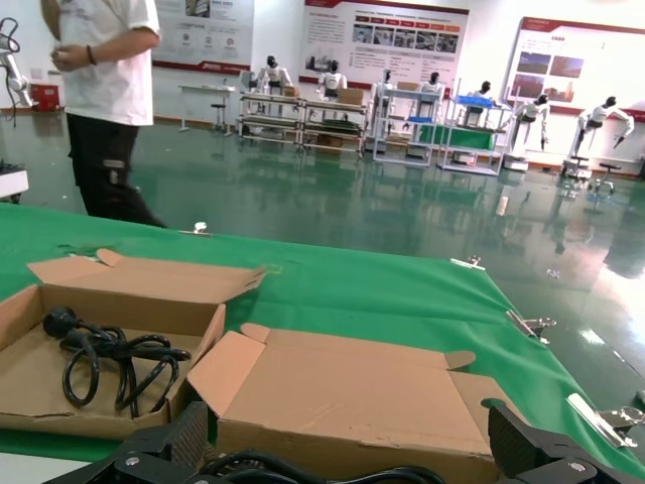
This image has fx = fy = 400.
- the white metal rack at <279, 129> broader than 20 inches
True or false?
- True.
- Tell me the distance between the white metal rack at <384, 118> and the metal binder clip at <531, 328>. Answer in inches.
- 234.6 inches.
